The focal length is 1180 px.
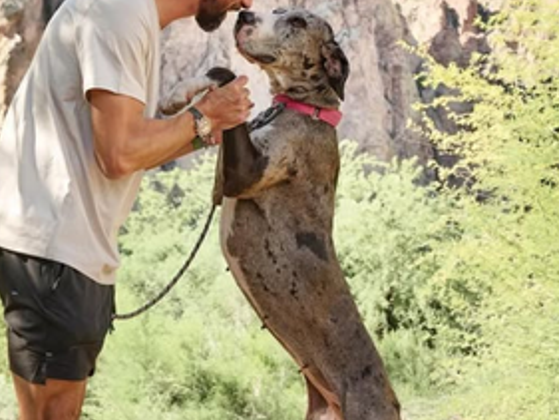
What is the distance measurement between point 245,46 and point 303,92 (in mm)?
275

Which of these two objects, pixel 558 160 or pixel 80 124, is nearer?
pixel 80 124

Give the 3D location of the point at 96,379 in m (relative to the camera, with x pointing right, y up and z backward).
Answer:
(-1.83, -1.69, -11.74)

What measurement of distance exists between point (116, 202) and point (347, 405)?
0.95 meters

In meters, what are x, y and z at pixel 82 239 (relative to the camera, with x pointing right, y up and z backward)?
(-0.53, -0.08, -3.13)

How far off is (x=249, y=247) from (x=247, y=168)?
0.27 meters

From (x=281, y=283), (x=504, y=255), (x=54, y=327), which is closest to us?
(x=54, y=327)

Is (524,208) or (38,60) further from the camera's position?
(524,208)

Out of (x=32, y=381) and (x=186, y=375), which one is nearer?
(x=32, y=381)

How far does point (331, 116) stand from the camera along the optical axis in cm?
386

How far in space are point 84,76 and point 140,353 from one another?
303 inches

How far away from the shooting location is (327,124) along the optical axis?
385 centimetres

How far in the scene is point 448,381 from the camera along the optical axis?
1013 centimetres

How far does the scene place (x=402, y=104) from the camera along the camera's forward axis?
67.6 meters

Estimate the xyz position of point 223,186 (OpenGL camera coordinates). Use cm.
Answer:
(-17, 7, -365)

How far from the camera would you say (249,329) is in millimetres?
10615

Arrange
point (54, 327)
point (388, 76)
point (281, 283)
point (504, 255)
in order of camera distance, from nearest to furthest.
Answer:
1. point (54, 327)
2. point (281, 283)
3. point (504, 255)
4. point (388, 76)

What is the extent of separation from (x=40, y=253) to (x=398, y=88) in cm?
6553

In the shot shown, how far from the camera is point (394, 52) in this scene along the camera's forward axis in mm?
66906

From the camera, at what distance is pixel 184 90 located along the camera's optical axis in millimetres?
3410

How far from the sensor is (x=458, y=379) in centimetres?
974

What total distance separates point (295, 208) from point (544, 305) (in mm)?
6233

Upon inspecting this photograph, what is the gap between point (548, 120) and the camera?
36.1ft
